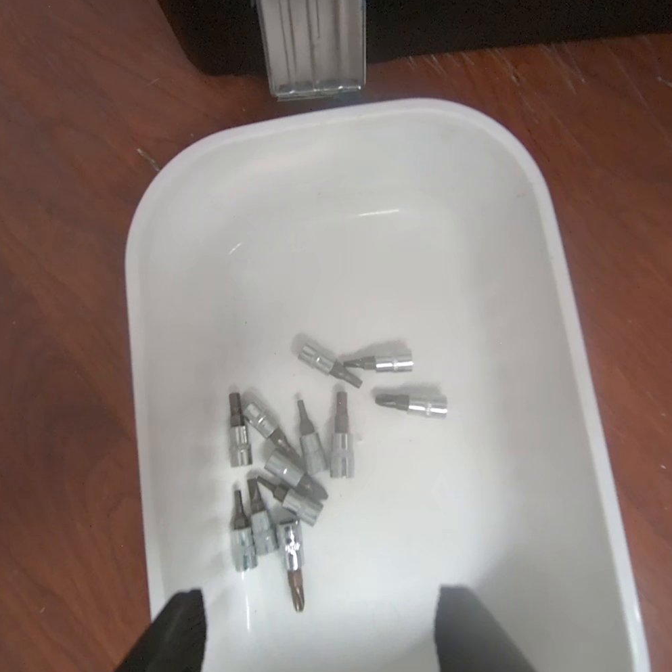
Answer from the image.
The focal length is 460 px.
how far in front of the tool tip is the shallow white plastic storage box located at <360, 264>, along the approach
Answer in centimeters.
16.9 cm
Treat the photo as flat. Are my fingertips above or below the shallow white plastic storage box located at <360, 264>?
below
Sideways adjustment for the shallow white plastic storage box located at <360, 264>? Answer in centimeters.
1.9 cm right
